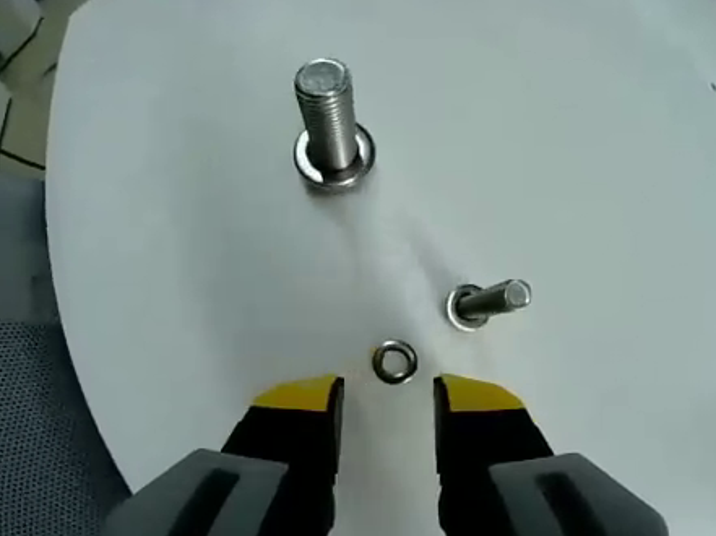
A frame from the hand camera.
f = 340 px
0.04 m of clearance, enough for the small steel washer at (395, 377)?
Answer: yes
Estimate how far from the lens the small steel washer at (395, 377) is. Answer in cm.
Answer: 13.7 cm
